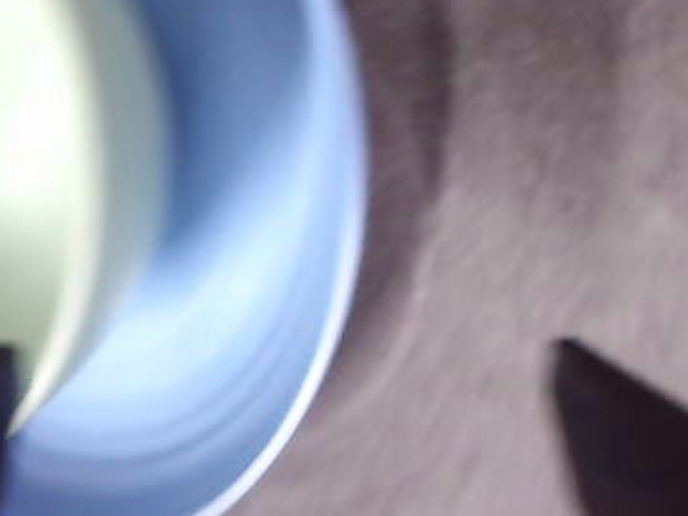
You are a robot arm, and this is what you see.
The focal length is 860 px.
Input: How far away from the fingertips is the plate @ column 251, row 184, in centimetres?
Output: About 8.7 centimetres.
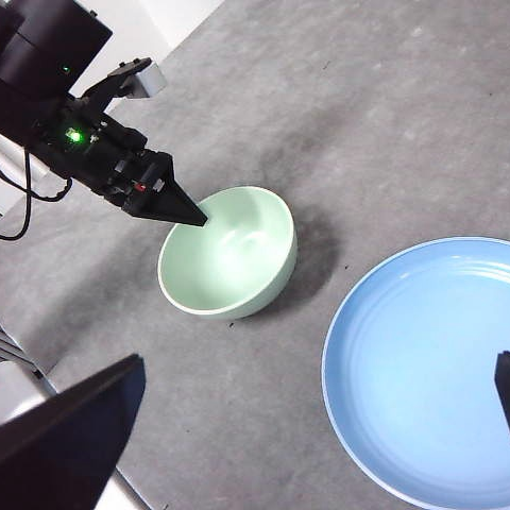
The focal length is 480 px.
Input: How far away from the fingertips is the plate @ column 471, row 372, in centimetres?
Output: About 25.5 centimetres.
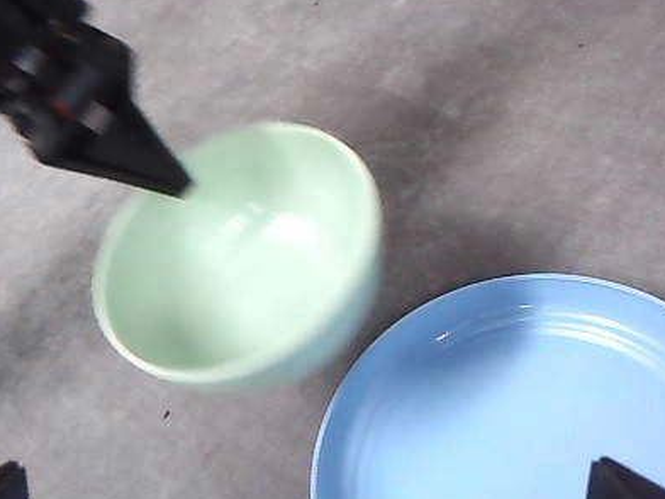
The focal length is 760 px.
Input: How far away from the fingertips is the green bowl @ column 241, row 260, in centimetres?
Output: About 29.7 centimetres.
